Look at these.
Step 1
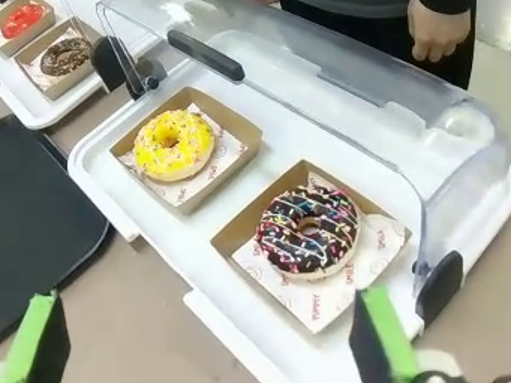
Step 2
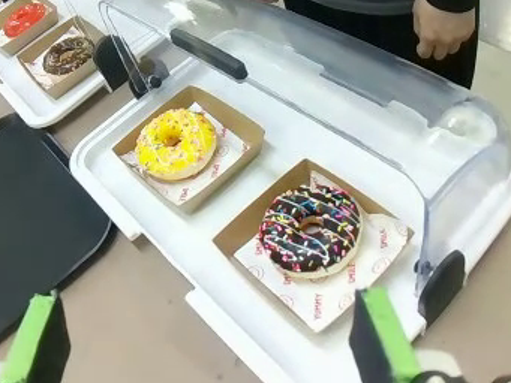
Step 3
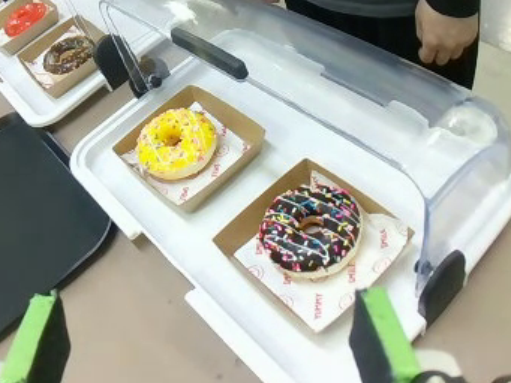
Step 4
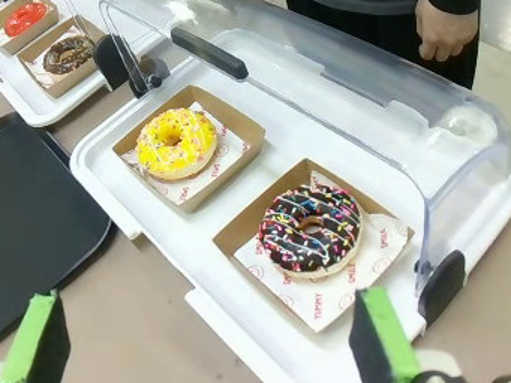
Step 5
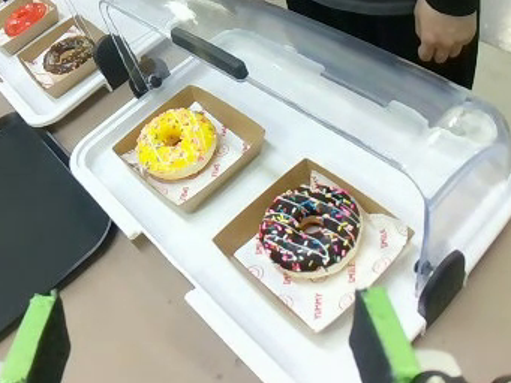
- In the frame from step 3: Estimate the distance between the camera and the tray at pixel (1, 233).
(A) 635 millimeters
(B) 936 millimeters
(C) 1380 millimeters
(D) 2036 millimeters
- (A) 635 millimeters
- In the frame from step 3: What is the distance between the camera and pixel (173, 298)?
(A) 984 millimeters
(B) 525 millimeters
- (B) 525 millimeters
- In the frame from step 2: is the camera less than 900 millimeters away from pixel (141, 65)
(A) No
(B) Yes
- (B) Yes
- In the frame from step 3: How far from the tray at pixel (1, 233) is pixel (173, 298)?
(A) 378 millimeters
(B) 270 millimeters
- (B) 270 millimeters
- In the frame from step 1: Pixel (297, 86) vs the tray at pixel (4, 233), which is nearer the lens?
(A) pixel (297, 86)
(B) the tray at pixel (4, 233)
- (A) pixel (297, 86)
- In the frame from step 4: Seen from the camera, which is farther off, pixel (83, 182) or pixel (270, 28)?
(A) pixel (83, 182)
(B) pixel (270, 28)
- (A) pixel (83, 182)
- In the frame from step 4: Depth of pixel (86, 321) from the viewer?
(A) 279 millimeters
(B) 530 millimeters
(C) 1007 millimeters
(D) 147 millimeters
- (B) 530 millimeters
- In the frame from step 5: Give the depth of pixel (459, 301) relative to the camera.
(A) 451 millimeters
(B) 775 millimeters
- (A) 451 millimeters
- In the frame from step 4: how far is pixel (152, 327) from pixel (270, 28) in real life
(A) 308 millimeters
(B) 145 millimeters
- (A) 308 millimeters
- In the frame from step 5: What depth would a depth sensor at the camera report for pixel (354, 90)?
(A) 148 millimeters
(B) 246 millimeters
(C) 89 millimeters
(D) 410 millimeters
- (D) 410 millimeters
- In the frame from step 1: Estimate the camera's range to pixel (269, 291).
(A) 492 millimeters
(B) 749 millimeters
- (A) 492 millimeters
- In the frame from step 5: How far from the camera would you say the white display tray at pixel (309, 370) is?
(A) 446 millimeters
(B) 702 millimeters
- (A) 446 millimeters
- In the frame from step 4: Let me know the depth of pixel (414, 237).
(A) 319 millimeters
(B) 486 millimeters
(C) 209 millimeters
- (B) 486 millimeters
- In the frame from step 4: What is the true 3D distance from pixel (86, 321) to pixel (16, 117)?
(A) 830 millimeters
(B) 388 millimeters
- (B) 388 millimeters
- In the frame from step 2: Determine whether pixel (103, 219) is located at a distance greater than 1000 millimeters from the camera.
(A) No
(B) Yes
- (A) No
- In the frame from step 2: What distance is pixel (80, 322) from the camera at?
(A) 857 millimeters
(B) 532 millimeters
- (B) 532 millimeters
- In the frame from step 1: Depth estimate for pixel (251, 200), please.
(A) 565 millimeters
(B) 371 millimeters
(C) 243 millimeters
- (A) 565 millimeters
